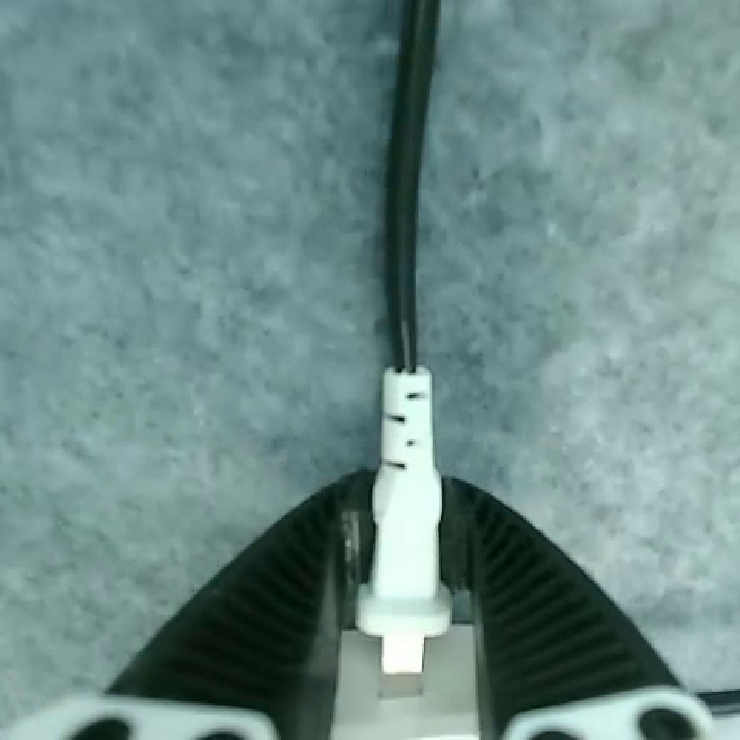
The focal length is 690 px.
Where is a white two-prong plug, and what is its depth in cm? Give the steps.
Pixel: (404, 600)
Endpoints: (403, 372), (403, 692)
Size in the image = 692 - 372 = 320 px
True size: about 5.5 cm
Distance = focal length * true size / size in the image = 690 * 5.5 / 320 = 11.9 cm
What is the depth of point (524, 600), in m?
0.097
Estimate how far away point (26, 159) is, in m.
0.111
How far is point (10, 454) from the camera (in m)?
0.132
